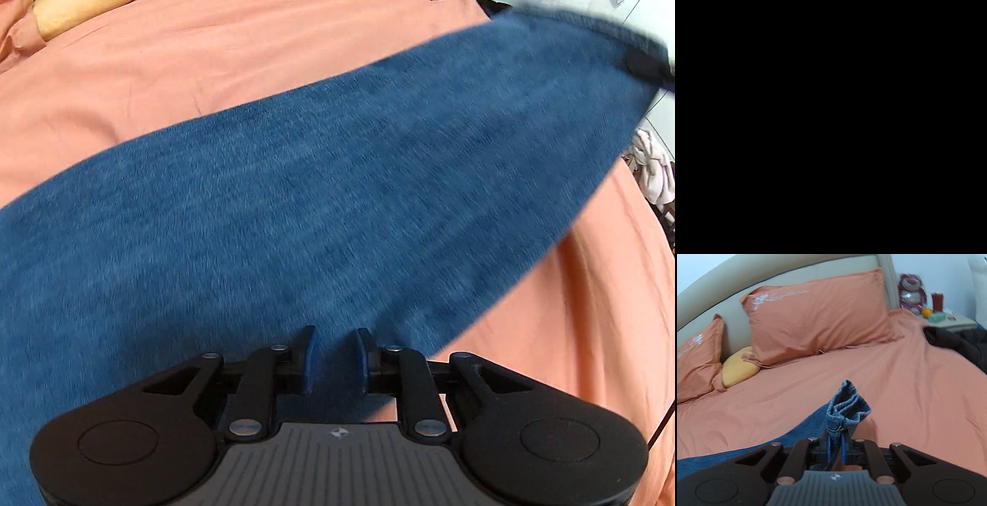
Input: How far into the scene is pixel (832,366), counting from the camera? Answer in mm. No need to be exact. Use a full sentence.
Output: The camera's distance to pixel (832,366) comes out to 572 mm.
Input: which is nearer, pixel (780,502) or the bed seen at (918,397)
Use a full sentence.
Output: Of pixel (780,502) and the bed seen at (918,397), nearest the camera position is pixel (780,502).
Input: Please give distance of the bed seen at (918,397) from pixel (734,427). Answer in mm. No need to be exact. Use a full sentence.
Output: The straight-line distance between the bed seen at (918,397) and pixel (734,427) is 507 mm.
